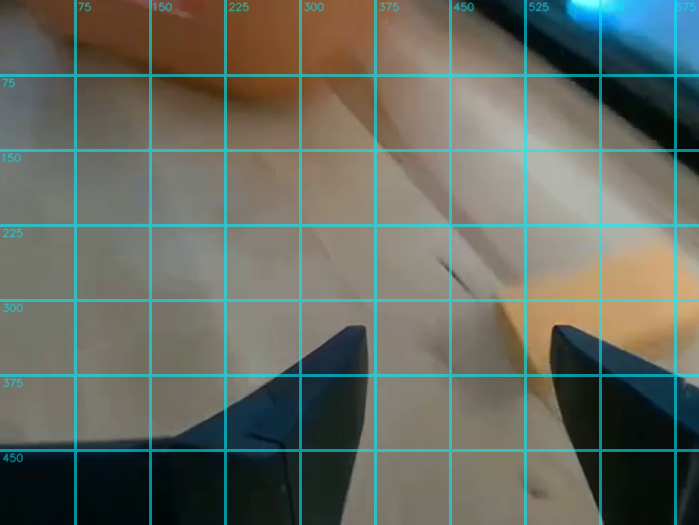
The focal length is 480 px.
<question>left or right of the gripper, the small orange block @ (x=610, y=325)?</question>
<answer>Right</answer>
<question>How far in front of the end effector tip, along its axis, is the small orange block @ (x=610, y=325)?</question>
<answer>1.1 inches</answer>
